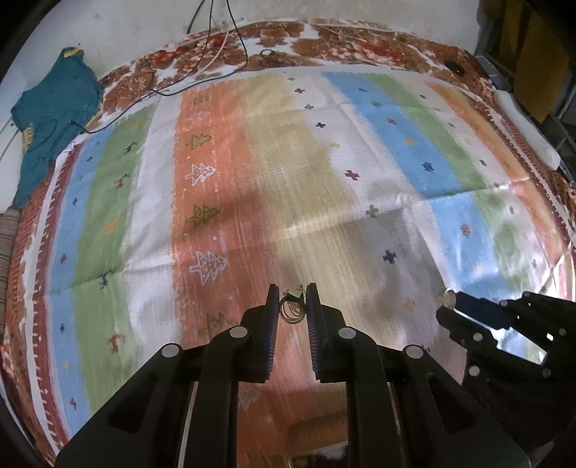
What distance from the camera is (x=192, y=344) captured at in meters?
0.179

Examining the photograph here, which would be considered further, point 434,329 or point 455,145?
point 455,145

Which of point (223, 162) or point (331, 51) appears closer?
point (223, 162)

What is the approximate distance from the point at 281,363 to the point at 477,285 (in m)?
0.259

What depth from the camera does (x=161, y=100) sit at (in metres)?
0.359

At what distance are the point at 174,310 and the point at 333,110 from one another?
378 millimetres

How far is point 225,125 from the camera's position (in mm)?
311

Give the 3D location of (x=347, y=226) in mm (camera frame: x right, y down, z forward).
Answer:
(62, -12, 239)

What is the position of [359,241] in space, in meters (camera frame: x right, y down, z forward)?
(0.074, 0.004, 0.232)

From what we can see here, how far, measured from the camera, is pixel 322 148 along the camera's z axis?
0.949ft

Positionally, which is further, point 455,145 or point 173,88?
point 173,88

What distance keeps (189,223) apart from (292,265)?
0.420ft

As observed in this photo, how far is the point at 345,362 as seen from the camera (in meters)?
0.067

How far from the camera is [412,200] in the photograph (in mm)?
248

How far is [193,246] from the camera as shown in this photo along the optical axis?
22.5 centimetres

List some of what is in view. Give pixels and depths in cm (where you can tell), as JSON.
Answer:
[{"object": "brown floral bedspread", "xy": [324, 40]}, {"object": "striped cloth", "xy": [223, 173], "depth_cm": 27.1}, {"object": "teal garment", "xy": [54, 119]}]

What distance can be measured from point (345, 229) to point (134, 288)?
24.8cm

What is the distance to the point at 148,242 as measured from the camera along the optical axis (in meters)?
0.225
